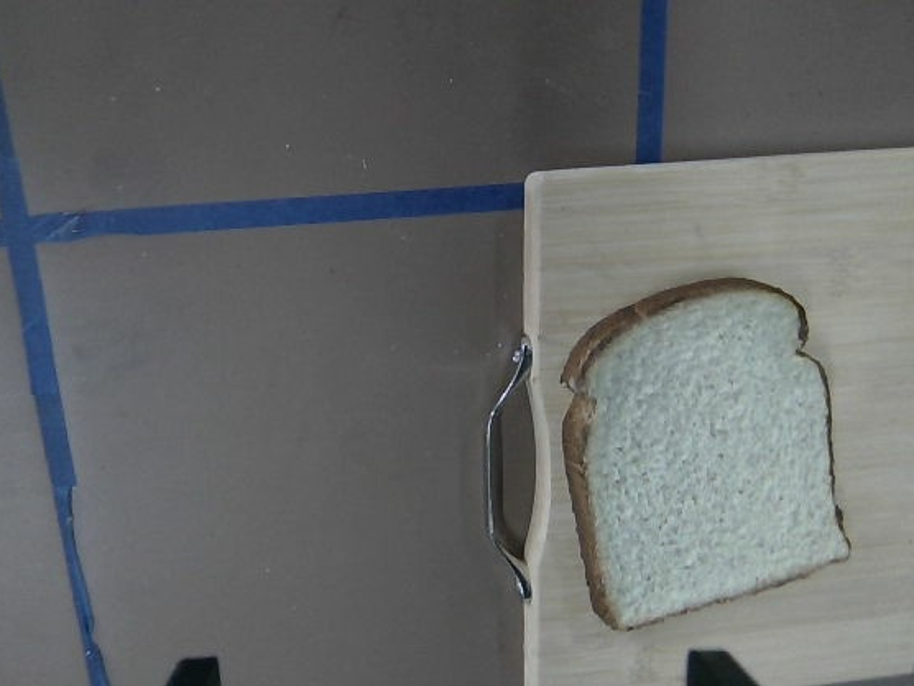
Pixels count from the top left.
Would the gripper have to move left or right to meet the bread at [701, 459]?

That's right.

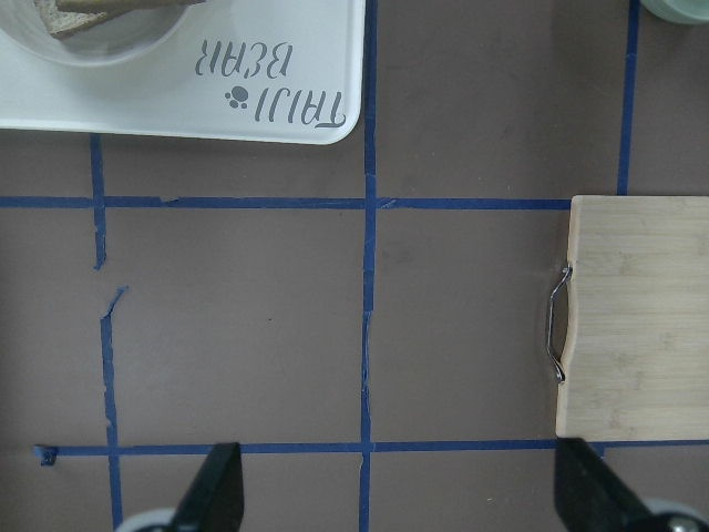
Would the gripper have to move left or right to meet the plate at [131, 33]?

That's left.

